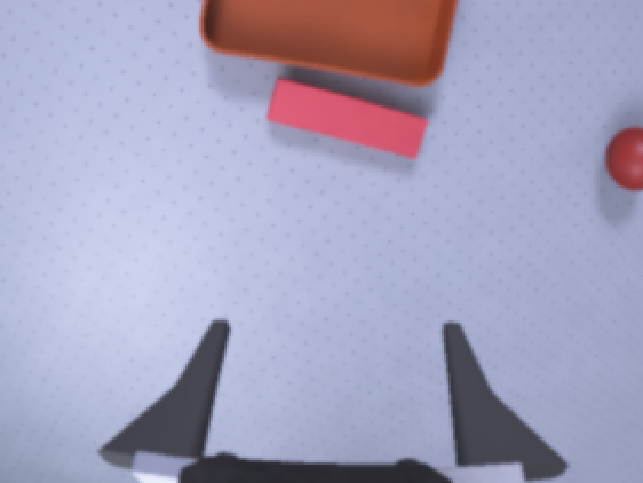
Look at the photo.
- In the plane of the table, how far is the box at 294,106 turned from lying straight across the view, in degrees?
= 16
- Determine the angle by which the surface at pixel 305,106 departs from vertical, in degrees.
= 90
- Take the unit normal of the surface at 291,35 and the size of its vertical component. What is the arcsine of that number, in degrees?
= 90
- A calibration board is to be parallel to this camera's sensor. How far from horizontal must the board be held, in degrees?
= 25
